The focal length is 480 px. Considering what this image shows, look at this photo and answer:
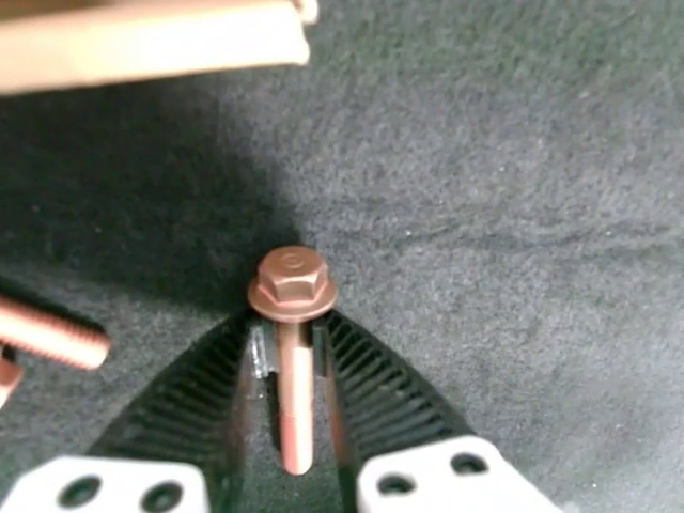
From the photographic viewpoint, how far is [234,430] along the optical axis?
0.092m

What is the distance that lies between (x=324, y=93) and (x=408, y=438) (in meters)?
0.076

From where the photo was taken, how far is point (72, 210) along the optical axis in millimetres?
117

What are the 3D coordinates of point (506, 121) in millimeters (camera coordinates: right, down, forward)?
(44, -32, 123)

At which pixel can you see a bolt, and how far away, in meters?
(291, 373), 0.124 meters

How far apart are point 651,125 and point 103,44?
0.431 feet

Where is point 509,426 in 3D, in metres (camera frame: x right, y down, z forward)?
(0.066, 0.066, 0.180)

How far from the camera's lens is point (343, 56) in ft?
0.361

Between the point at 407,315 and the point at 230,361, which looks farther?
the point at 407,315

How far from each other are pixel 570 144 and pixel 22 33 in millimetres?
124

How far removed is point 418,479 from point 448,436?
1.3 centimetres

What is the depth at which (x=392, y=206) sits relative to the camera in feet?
0.421

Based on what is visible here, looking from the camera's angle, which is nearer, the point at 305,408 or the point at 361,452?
the point at 361,452

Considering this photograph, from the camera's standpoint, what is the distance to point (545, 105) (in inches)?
4.81

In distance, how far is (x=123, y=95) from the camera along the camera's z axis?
0.107 metres

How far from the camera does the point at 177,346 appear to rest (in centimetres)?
13.8

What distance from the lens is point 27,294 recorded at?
125 millimetres
